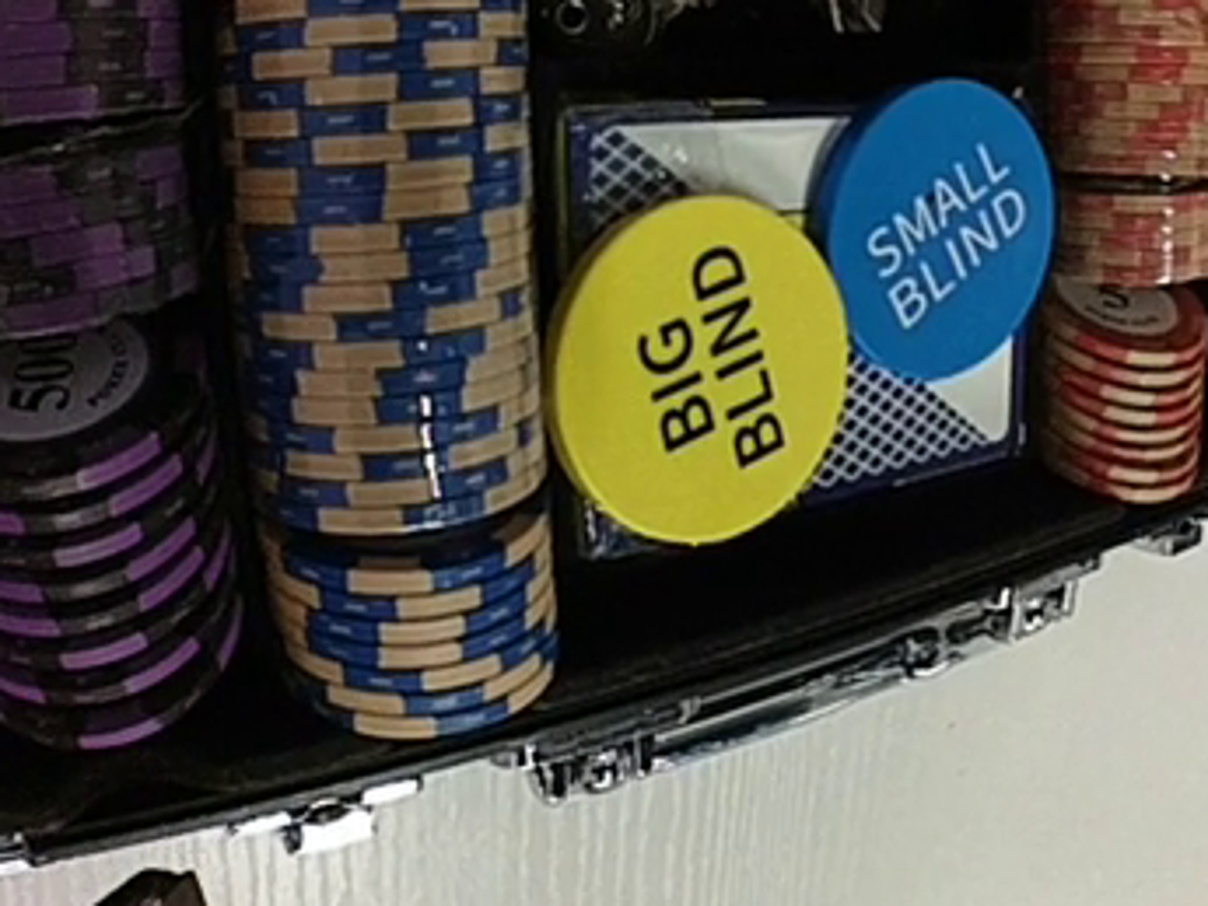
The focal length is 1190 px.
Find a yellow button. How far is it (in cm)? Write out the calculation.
Pixel: (702, 365)
Edge pixels: (698, 194), (698, 543)
Size in pixels = 543 - 194 = 349 px
True size ≈ 5.0 cm
Distance from the camera = focal length * true size / size in pixels = 1190 * 5.0 / 349 = 17.0 cm
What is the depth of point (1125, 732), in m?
0.31
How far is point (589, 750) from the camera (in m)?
0.17
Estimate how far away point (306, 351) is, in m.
0.13
